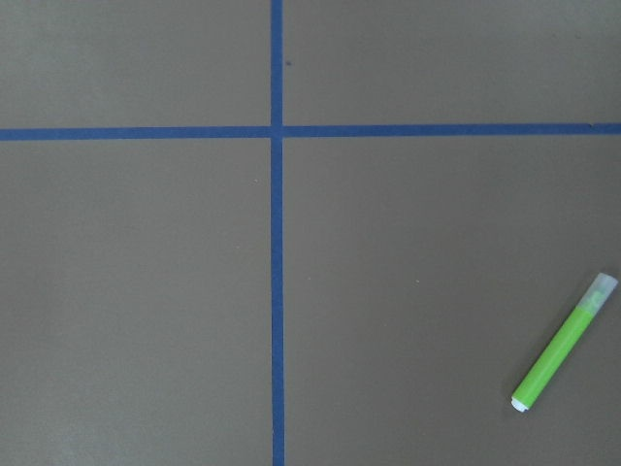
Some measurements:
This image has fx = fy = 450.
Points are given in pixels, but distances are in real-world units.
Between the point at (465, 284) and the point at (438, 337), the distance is 5.0 cm.
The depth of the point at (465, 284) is 38.1 cm.
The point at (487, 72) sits 38.3 cm from the camera.
